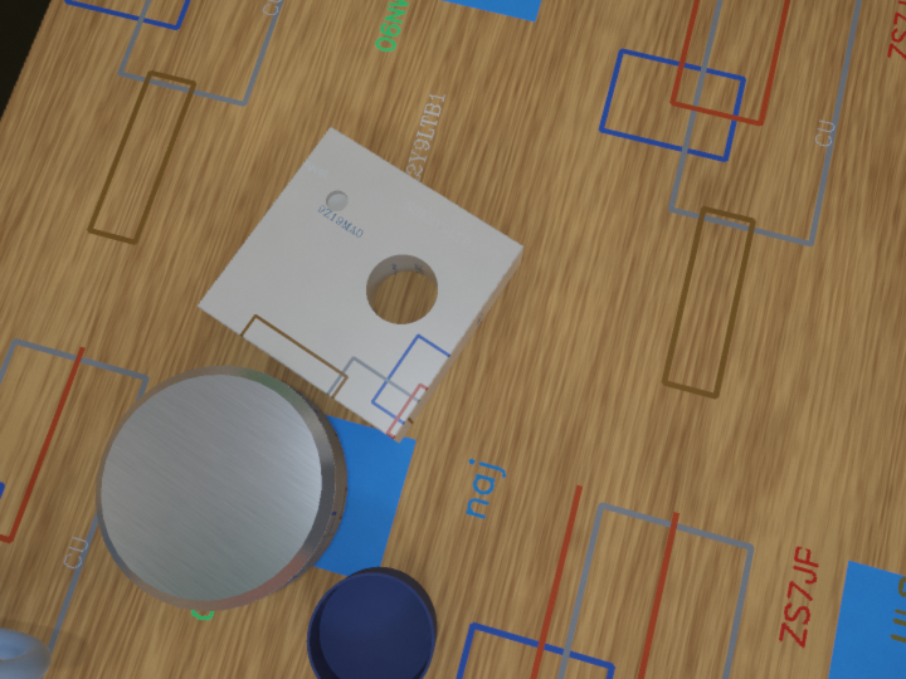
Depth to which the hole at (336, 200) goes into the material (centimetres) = 0.3
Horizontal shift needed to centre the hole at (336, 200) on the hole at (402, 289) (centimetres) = 4.4
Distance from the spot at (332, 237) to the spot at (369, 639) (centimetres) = 15.1
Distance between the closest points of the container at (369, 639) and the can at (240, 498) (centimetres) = 1.1
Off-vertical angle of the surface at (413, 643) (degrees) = 90
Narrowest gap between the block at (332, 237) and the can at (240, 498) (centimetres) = 0.5
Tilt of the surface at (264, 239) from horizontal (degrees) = 0
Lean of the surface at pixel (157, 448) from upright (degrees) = 90
